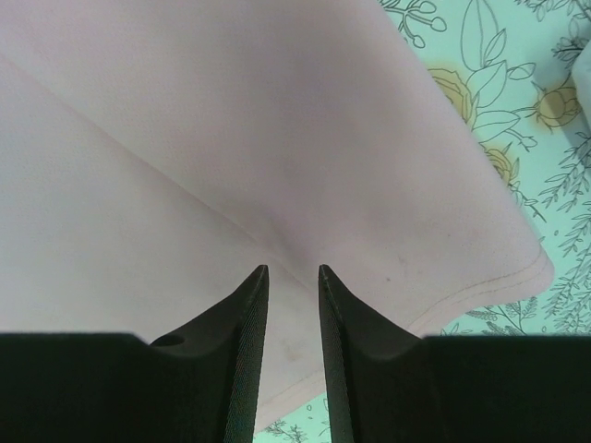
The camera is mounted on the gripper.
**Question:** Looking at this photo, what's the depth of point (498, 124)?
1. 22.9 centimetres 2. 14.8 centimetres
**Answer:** 2

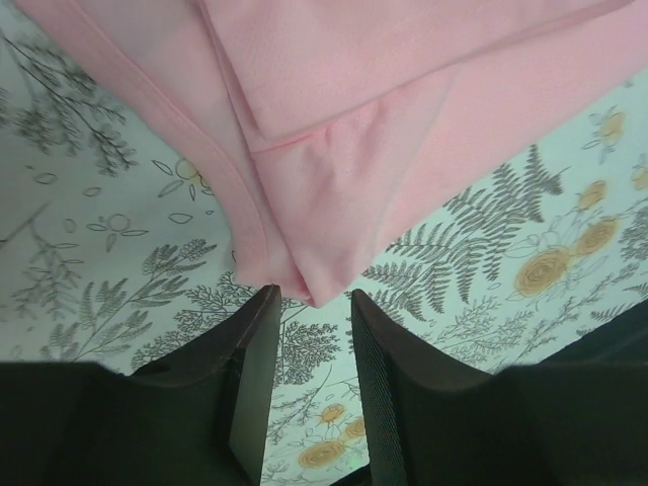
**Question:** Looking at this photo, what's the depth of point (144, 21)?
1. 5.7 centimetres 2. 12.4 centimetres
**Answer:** 2

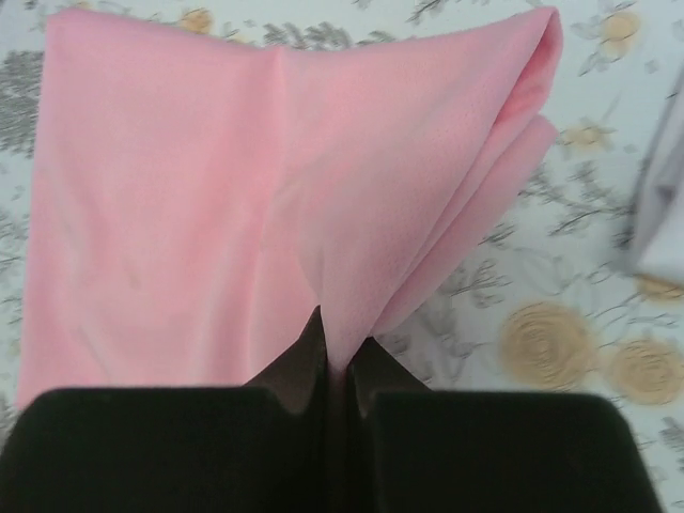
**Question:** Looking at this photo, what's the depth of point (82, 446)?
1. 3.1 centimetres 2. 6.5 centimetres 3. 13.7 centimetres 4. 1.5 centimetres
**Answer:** 1

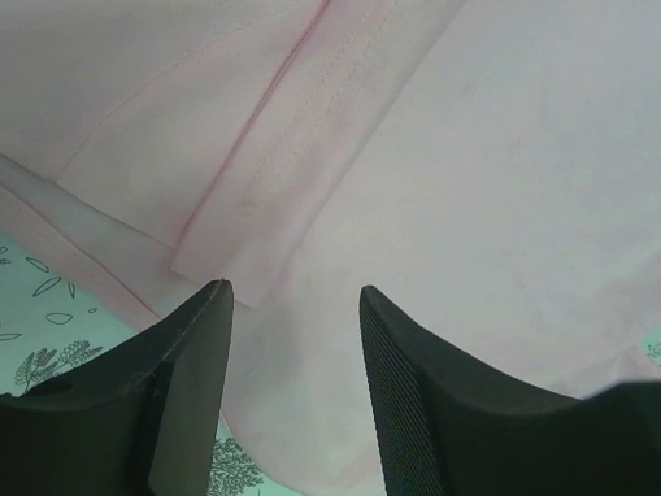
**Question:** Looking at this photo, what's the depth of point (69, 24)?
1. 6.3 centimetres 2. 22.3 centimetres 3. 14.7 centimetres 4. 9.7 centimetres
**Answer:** 3

